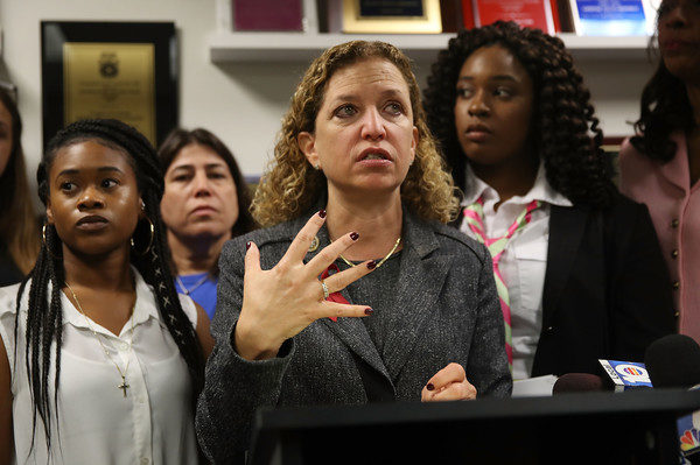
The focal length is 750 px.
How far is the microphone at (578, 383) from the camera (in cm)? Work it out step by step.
Opposite edges: (553, 386), (603, 383)
Actual span parallel to the image plane ≈ 9.0 cm
Span in the image = √((603 - 553)² + (386 - 383)²) = 50 px
Depth = focal length × actual span / span in the image = 750 × 9.0 / 50 = 135.0 cm
